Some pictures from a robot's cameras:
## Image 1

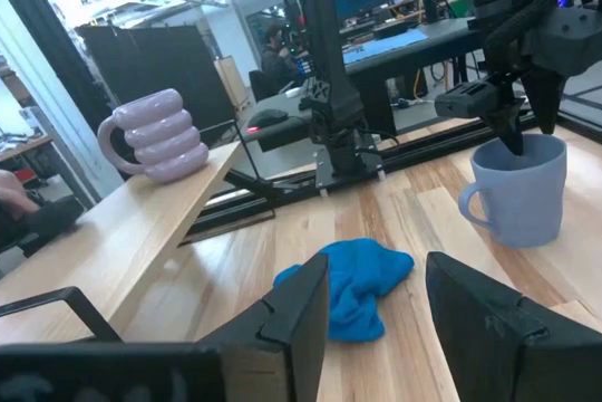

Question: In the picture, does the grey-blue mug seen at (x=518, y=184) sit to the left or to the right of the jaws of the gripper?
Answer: Right

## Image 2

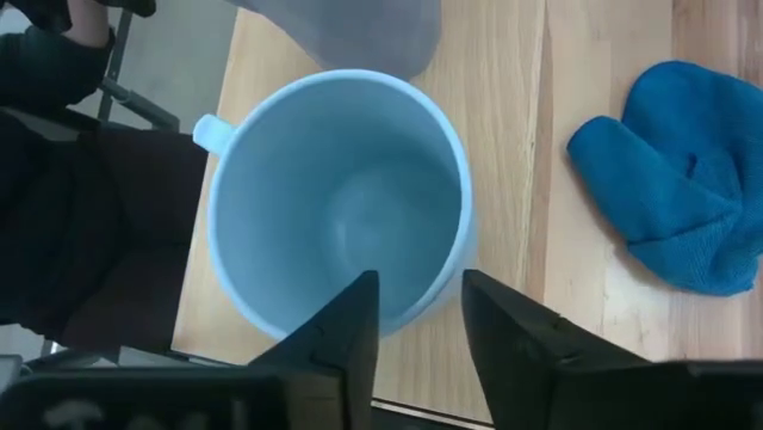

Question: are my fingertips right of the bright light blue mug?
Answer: Yes

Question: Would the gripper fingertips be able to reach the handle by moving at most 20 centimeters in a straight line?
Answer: Yes

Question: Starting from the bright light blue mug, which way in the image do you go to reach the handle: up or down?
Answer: Up

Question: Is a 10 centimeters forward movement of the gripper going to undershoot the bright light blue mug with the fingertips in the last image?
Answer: No

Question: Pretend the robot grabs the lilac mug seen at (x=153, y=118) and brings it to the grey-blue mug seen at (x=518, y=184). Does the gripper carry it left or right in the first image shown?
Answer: Right

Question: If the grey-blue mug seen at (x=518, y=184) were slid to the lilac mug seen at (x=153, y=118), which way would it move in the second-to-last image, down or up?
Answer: Up

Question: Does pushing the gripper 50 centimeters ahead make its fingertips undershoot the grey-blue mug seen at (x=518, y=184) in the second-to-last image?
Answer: No

